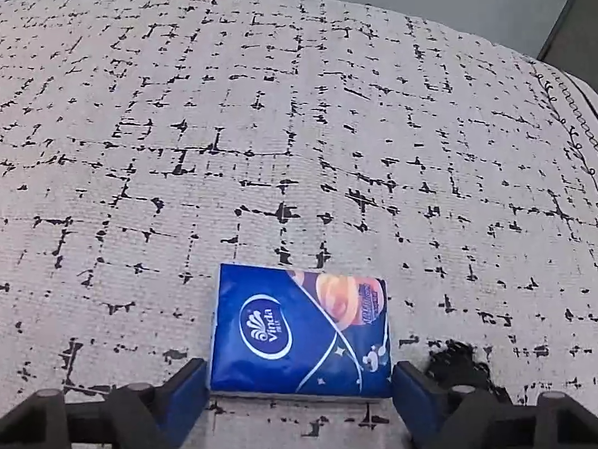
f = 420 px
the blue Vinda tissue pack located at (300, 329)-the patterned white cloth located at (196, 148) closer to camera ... The blue Vinda tissue pack.
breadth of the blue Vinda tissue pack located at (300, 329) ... 7 cm.
